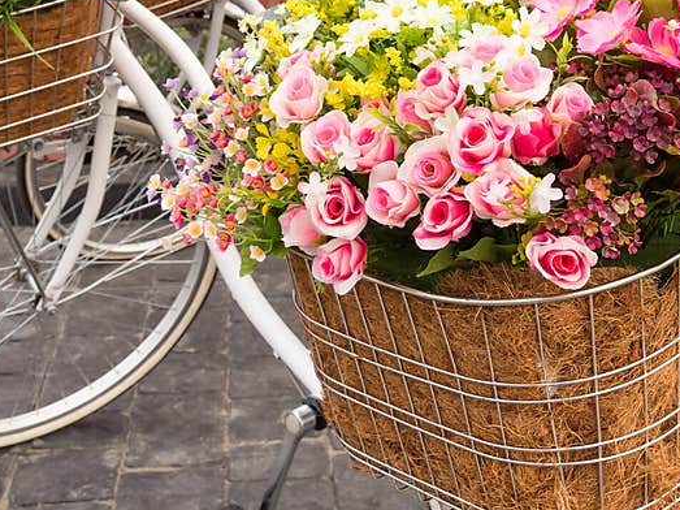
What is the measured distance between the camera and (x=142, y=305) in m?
3.98

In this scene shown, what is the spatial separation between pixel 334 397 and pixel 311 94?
1.68 ft

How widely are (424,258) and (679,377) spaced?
38cm

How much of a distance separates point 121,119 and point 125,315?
1.09 meters

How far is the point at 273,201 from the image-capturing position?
1355 mm

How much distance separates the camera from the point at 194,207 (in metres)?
1.49

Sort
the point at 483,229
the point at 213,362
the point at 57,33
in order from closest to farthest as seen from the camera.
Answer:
the point at 483,229, the point at 57,33, the point at 213,362

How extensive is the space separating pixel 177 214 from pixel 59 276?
1528 mm

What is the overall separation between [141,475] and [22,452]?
0.39m

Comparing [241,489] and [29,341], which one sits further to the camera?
[29,341]

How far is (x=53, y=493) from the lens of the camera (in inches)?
120

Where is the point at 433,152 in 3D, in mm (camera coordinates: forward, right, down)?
(1229, 105, -115)

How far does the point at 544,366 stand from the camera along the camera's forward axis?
132 centimetres

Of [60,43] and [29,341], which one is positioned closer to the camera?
[60,43]

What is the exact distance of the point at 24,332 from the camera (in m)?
3.82

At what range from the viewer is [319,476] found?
3102mm

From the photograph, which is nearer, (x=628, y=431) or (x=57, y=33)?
(x=628, y=431)

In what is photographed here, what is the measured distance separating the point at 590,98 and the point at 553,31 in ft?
0.30

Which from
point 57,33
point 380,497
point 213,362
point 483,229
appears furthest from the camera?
point 213,362

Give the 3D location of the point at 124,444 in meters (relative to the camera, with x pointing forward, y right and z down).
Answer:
(3.26, -0.63, 0.55)

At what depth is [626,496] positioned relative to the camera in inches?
57.0

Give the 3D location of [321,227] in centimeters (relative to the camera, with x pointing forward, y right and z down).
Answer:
(127, -2, -3)

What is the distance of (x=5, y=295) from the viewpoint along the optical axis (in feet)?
12.5
